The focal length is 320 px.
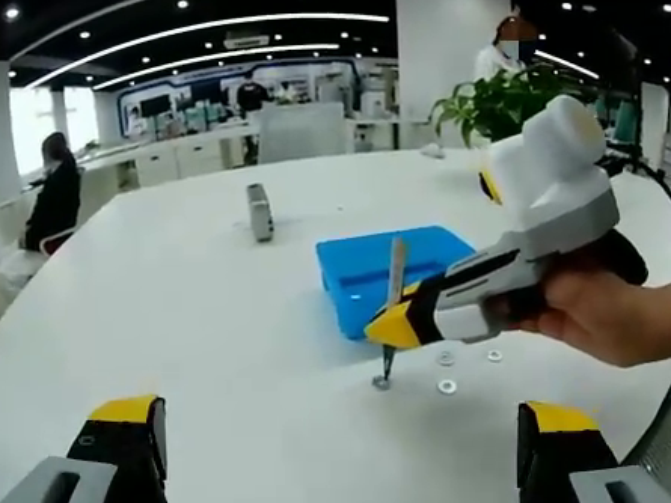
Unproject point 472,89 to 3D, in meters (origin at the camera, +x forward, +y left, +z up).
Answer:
(0.655, -0.333, 0.397)

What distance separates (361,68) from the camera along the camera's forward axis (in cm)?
474.6

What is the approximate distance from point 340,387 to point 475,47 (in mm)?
3266

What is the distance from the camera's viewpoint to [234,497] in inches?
6.32

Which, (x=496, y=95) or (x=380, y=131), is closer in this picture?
(x=496, y=95)

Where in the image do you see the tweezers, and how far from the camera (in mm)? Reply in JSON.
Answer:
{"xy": [394, 297], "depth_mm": 227}

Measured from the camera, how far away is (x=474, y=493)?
0.152 m

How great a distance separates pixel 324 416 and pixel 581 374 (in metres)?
0.241

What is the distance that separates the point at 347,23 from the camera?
14.494ft

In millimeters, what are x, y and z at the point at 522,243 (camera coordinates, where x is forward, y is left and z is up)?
(144, -96, 4)

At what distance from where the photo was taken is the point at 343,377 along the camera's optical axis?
0.262 meters

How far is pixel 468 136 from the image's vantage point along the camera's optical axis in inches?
29.54

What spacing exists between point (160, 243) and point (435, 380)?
520mm

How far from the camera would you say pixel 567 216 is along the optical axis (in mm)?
125

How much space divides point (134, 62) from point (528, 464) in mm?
6449

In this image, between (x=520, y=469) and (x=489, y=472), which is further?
(x=489, y=472)

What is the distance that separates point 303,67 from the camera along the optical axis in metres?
4.768

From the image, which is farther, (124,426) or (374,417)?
(374,417)
